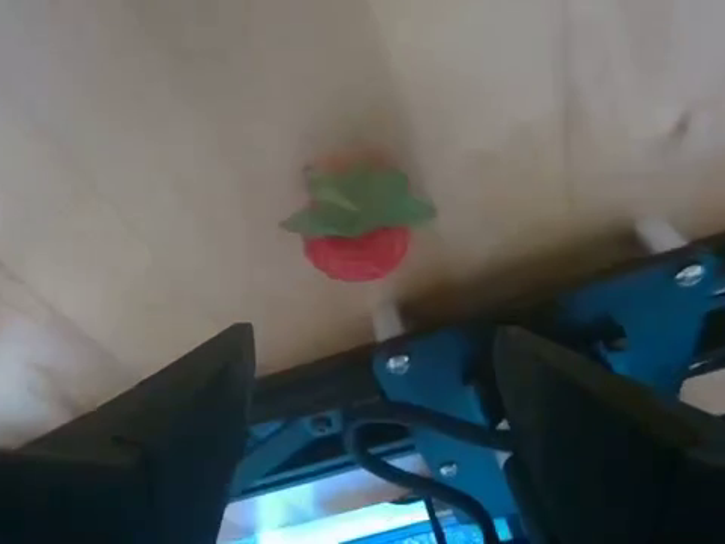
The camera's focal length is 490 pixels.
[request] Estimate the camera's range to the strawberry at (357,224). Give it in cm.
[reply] Estimated at 15.8 cm.
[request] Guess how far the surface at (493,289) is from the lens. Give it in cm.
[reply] Approximately 20.2 cm.
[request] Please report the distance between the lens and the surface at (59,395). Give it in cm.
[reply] Maybe 20.3 cm.
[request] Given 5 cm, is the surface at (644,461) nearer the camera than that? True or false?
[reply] False
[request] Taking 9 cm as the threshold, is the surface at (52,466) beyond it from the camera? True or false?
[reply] False
